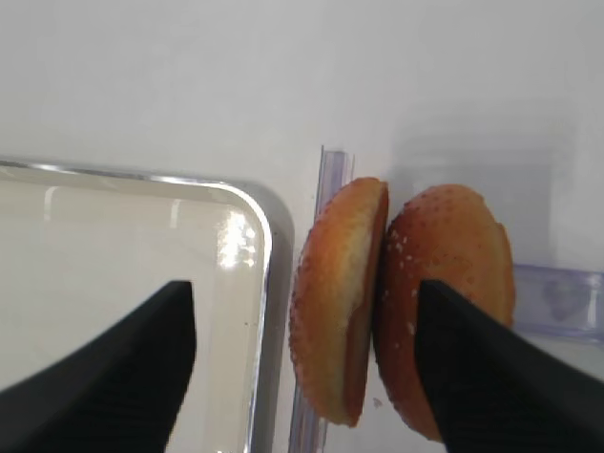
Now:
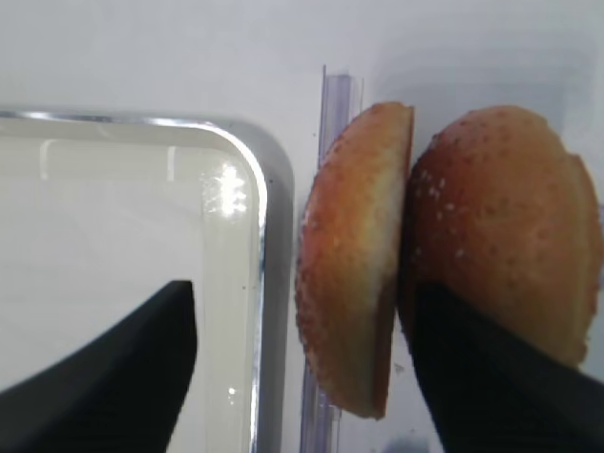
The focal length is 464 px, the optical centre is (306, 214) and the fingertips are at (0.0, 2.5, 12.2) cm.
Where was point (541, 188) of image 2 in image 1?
[471, 246]
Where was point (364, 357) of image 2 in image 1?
[339, 365]
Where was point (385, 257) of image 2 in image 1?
[356, 290]
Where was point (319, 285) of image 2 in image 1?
[307, 310]
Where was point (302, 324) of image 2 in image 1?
[293, 343]
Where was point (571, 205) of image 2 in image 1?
[492, 260]
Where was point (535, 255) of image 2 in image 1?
[466, 295]
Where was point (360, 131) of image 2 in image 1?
[343, 198]
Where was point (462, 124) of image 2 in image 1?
[422, 197]
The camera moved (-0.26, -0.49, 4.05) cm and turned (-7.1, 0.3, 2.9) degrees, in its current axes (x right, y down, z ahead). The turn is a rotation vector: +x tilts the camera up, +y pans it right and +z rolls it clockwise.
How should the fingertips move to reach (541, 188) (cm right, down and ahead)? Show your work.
Match in image 1: (471, 246)
Lens distortion: small
With the camera's turn undone = (471, 246) rotated by (7.1, -0.3, -2.9) degrees = (468, 180)
Disparity in x = 468 − 541 = -73 px
Pixels from centre = 468 − 306 = 162 px
Depth = (focal length × move right − pixels from centre × move ahead) / disparity = (464 × (-0.26) − 162 × 4.05) / (-73) = (-120.64 − 656.1) / (-73) = -776.74 / (-73) = 10.6 cm
Right of the camera = (x − centre x) × depth / focal length = (541 − 306) × 10.6 / 464 = 5.4 cm
Down from the camera = (y − centre y) × depth / focal length = (188 − 214) × 10.6 / 464 = -0.6 cm
Offset = (right, down, depth) − fingertips = (5.4, -0.6, 10.6) − (0.0, 2.5, 12.2) = (5.4, -3.1, -1.6) cm
If I closed now, would that point be between the fingertips? no
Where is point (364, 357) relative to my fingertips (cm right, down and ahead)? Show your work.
Match in image 1: (339, 365)
Lens distortion: small
With the camera's turn undone = (339, 365) rotated by (7.1, -0.3, -2.9) degrees = (341, 302)
Disparity in y = 302 − 357 = -55 px
Pixels from centre = 302 − 214 = 88 px
Depth = (focal length × move down − pixels from centre × move ahead) / disparity = (464 × (-0.49) − 88 × 4.05) / (-55) = (-227.36 − 356.4) / (-55) = -583.76 / (-55) = 10.6 cm
Right of the camera = (x − centre x) × depth / focal length = (364 − 306) × 10.6 / 464 = 1.3 cm
Down from the camera = (y − centre y) × depth / focal length = (357 − 214) × 10.6 / 464 = 3.3 cm
Offset = (right, down, depth) − fingertips = (1.3, 3.3, 10.6) − (0.0, 2.5, 12.2) = (1.3, 0.8, -1.6) cm
If I closed now, would that point be between the fingertips? yes
